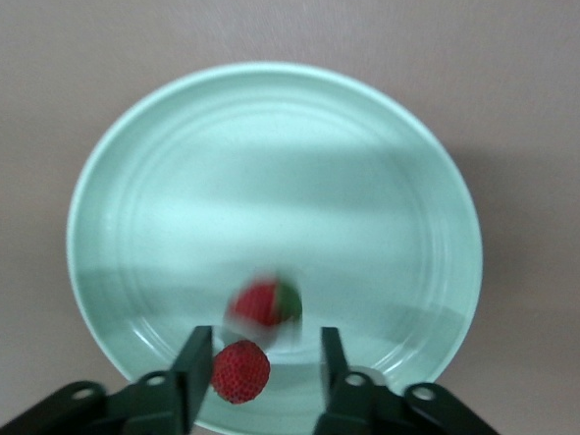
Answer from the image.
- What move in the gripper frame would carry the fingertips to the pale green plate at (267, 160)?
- Left: 0.1 cm; up: 8.1 cm; forward: 3.1 cm
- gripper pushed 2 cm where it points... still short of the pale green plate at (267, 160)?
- Yes
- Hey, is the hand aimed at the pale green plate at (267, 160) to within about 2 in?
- No
